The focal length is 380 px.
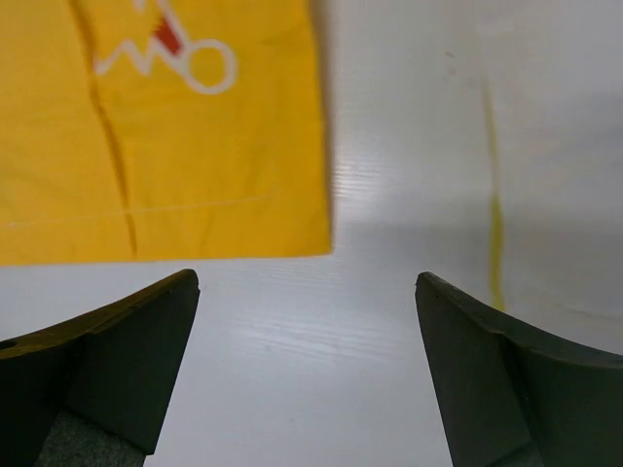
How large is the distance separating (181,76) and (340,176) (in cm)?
14.7

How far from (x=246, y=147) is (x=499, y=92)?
17.5cm

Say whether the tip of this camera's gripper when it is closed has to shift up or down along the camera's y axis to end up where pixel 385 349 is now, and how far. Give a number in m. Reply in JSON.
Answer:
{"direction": "down", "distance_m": 0.068}

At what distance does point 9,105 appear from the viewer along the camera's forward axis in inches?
13.67

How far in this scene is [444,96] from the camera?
24.5 cm

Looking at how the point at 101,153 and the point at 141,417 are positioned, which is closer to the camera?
the point at 141,417

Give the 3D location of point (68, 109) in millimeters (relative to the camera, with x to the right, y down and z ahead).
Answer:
(-219, -106, 329)

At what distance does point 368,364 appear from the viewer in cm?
28.3

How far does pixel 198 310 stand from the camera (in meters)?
0.321

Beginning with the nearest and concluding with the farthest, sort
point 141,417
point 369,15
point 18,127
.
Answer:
point 141,417
point 369,15
point 18,127

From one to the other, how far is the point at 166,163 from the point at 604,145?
304 millimetres

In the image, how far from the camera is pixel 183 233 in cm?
31.4

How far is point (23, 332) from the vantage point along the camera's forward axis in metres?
0.389

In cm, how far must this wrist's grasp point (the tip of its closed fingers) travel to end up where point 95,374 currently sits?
8.0

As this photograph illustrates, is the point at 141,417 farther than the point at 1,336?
No

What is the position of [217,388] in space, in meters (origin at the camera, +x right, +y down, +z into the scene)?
(-0.088, 0.136, 0.326)

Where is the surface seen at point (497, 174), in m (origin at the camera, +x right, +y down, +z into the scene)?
(0.113, -0.036, 0.241)

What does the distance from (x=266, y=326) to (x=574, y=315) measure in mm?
215

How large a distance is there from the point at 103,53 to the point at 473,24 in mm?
283

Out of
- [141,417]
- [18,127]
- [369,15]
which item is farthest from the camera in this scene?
[18,127]

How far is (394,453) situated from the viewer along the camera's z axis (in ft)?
0.939

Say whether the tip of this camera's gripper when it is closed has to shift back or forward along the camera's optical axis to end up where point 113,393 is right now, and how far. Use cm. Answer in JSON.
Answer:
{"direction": "back", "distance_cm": 5.9}

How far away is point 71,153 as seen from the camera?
0.336 m

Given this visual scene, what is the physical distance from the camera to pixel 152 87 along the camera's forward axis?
0.302 m

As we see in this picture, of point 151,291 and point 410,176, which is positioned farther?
point 410,176

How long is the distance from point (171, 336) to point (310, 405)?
211 millimetres

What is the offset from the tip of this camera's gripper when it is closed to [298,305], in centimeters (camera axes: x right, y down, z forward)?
(-1.1, 3.8, 14.4)
